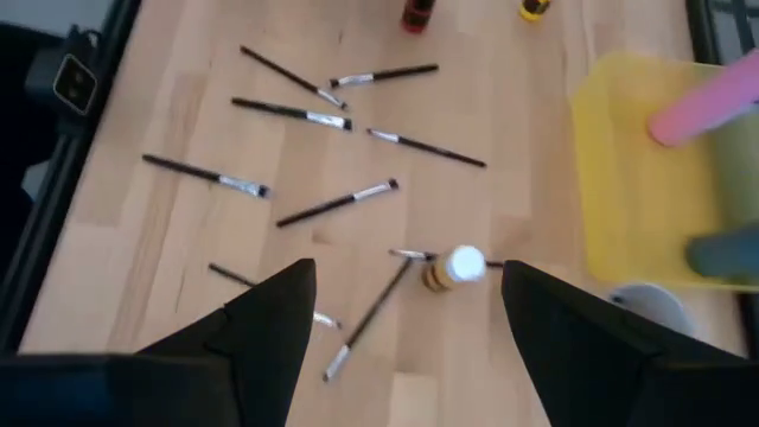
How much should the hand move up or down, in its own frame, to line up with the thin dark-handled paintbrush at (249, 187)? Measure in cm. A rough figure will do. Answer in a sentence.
The up/down offset of the thin dark-handled paintbrush at (249, 187) from the tool axis, in the gripper frame, is 6 cm down.
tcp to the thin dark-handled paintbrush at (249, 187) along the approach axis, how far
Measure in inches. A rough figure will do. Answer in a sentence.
The forward distance from the fingertips along the gripper's axis to the thin dark-handled paintbrush at (249, 187) is 11 in.
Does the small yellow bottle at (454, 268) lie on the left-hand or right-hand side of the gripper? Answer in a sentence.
Relative to the gripper, the small yellow bottle at (454, 268) is on the right.
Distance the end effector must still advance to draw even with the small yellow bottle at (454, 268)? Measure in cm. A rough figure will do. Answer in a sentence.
Measured along the approach axis, the fingertips are short of the small yellow bottle at (454, 268) by 17 cm.
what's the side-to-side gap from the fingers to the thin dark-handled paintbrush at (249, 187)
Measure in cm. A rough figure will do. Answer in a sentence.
The side offset from the fingertips to the thin dark-handled paintbrush at (249, 187) works out to 14 cm to the left.
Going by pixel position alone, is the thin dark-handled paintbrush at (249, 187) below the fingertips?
No.
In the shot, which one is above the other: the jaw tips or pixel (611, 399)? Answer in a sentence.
The jaw tips appear above pixel (611, 399) in the shot.
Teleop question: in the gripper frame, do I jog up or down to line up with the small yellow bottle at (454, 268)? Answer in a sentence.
In the gripper's frame, pointing straight at the small yellow bottle at (454, 268) requires the gripper to move down.
